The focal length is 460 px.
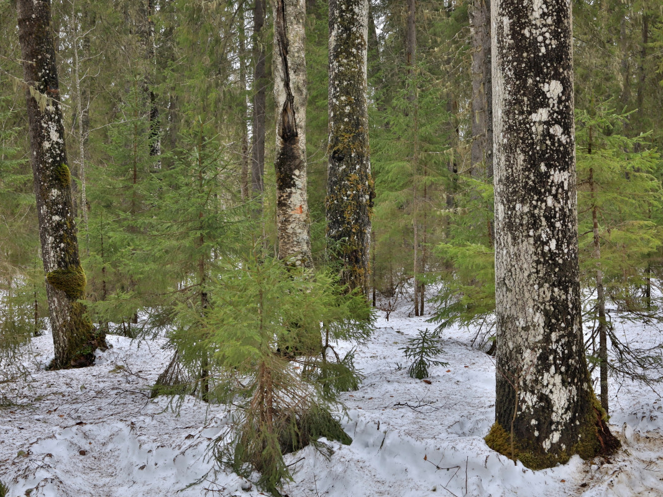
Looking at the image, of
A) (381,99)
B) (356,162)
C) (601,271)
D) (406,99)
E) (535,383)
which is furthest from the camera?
(381,99)

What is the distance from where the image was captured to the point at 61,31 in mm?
14115

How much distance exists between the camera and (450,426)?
181 inches

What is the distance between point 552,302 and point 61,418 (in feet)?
17.7

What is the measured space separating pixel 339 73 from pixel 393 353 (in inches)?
187

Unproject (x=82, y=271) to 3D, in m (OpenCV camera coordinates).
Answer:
(-4.22, 0.40, 7.77)

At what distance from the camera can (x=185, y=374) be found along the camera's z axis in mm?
6203

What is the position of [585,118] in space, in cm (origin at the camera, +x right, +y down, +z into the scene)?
(269, -138, 496)

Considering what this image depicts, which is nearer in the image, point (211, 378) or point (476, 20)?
point (211, 378)

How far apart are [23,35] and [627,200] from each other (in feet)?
29.2

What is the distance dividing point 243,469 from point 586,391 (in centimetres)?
299

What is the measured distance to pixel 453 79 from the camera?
15319 mm

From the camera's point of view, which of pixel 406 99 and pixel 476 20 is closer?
pixel 476 20

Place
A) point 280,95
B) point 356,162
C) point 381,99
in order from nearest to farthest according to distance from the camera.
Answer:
1. point 280,95
2. point 356,162
3. point 381,99

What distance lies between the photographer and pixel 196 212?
5.68 metres

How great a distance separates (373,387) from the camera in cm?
601

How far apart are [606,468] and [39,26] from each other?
370 inches

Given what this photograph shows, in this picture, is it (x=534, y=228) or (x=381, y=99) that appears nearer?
(x=534, y=228)

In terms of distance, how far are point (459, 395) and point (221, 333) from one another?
331 centimetres

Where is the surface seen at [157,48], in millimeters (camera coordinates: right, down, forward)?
(-6610, -7583, 17475)

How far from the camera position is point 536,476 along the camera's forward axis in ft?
12.1

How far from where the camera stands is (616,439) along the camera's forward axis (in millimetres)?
4004

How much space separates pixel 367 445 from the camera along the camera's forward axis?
4382 mm
